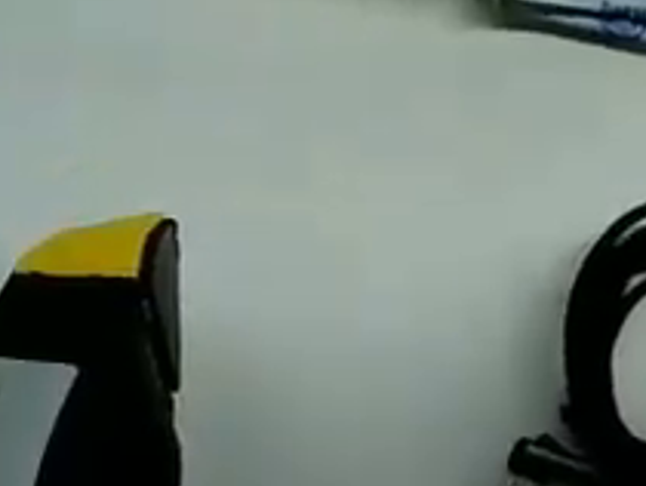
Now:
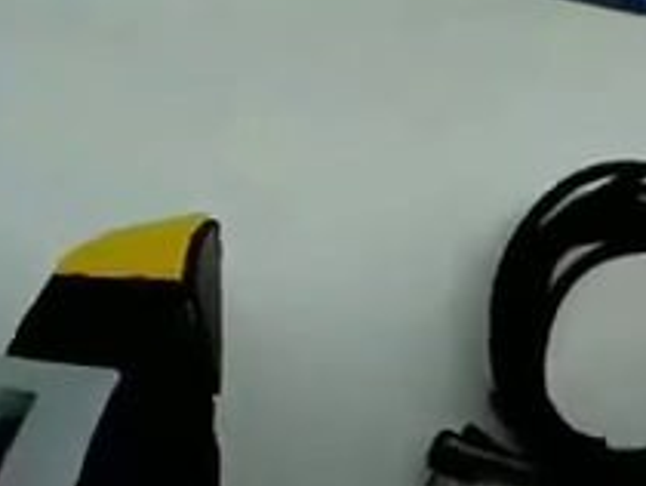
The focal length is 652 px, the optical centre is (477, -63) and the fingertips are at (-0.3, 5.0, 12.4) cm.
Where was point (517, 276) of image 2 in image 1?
[589, 299]
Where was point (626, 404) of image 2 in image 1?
out of view
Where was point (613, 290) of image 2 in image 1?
out of view
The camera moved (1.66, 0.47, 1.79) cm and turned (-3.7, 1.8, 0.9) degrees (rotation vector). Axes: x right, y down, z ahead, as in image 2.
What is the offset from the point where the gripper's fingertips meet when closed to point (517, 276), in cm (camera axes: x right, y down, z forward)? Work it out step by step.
In image 1: (589, 299)
Lens distortion: too large to triangulate
Depth by eye ≈ 15.2 cm
Right of the camera ≈ 1.0 cm
Down from the camera ≈ 8.8 cm
From the fingertips = (right, down, depth) - fingertips = (1.0, 8.8, 15.2) - (-0.3, 5.0, 12.4) = (1.3, 3.8, 2.8) cm
If I closed now, would that point be between the fingertips? no
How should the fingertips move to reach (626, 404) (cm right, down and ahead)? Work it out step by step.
In image 1: out of view, so can't triangulate
Depth by eye ≈ 14.4 cm
Right of the camera ≈ 4.2 cm
Down from the camera ≈ 13.0 cm
From the fingertips = (right, down, depth) - fingertips = (4.2, 13.0, 14.4) - (-0.3, 5.0, 12.4) = (4.5, 8.0, 2.0) cm
If I closed now, would that point be between the fingertips? no
